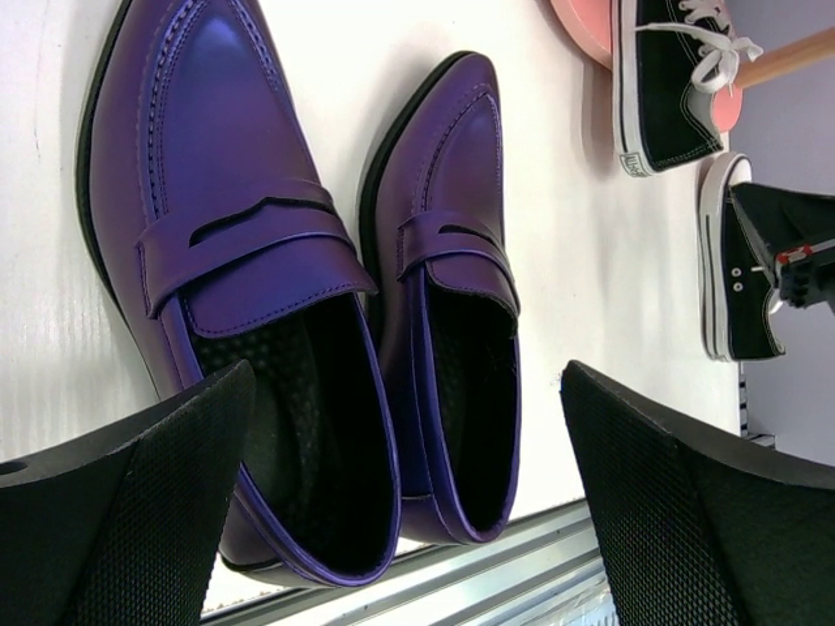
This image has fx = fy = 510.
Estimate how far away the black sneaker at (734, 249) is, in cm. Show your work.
Physical size ≈ 24.5 cm
Opposite edges: (727, 154), (744, 358)
Apparent size = √((744 − 727)² + (358 − 154)²) = 205 px
Depth = focal length × physical size / apparent size = 510 × 24.5 / 205 = 61.0 cm
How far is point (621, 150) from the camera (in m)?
0.454
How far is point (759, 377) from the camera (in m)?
0.755
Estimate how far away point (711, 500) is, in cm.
7.8
